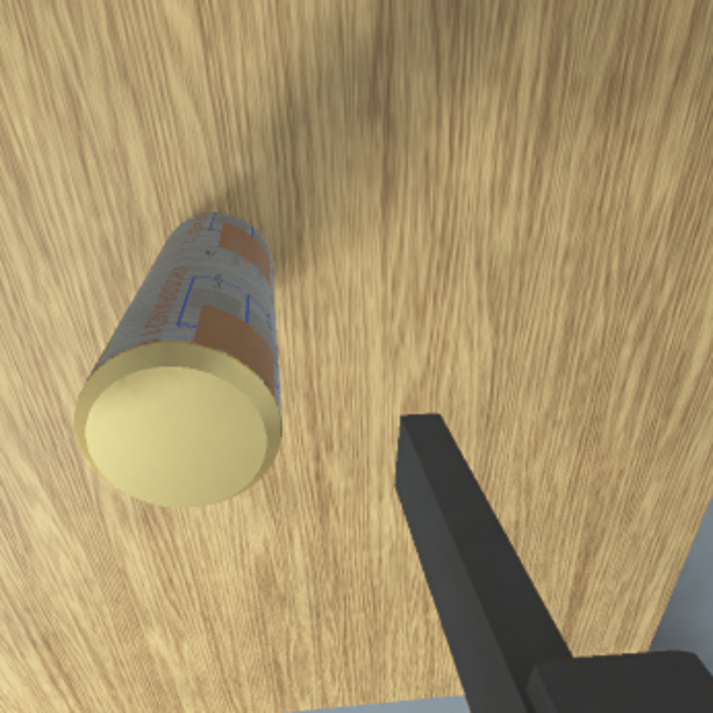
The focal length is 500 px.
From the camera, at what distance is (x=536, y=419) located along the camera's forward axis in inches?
12.50

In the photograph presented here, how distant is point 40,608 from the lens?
336mm

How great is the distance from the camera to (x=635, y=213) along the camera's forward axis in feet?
0.856

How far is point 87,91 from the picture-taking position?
189 millimetres

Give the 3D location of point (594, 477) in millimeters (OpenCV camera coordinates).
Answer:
(149, 77, 350)

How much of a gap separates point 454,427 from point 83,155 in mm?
244

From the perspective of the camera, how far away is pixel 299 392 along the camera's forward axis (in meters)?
0.280

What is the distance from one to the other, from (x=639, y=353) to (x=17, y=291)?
33.2cm

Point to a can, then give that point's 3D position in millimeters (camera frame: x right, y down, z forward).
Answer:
[190, 374], at (-39, 4, 112)

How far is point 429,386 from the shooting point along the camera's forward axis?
0.293 meters

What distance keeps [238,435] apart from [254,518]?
22.1 cm

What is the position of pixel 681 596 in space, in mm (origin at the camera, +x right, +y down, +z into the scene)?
(1168, 880, 2070)

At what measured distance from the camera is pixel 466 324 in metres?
0.276

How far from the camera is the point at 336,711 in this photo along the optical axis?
2.183m
